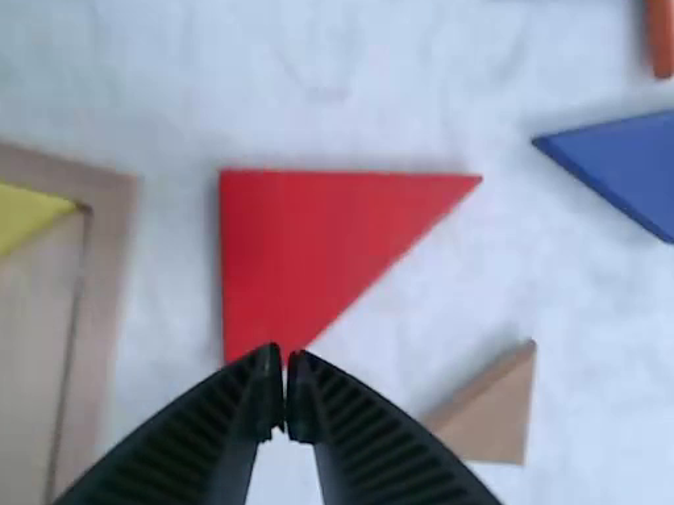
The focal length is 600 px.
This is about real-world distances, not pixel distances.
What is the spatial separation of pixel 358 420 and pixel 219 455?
0.025 metres

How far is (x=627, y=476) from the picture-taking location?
197mm

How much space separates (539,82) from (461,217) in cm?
4.2

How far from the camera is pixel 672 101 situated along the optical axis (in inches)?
6.88

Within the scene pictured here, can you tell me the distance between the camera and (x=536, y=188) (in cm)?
17.7

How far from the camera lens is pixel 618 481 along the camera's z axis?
0.197 meters

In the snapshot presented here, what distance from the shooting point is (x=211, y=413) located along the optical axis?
105 mm

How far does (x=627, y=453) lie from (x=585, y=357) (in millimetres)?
36

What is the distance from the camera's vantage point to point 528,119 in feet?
0.570

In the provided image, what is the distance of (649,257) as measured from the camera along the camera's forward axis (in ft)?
0.598

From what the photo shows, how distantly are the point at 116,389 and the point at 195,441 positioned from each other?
4.02 inches

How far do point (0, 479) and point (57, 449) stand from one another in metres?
0.022

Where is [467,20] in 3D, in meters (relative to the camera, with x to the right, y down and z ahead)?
(0.036, -0.064, 0.169)

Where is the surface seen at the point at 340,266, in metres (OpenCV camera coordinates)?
(0.001, 0.004, 0.179)

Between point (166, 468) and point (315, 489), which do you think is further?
point (315, 489)

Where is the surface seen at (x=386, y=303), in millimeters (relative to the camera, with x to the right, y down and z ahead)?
(15, 15, 183)

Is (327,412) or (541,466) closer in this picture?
(327,412)

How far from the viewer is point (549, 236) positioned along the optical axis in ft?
0.590

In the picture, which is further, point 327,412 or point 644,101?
point 644,101

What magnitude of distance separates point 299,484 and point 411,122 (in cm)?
12.0

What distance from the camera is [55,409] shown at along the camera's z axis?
0.181m
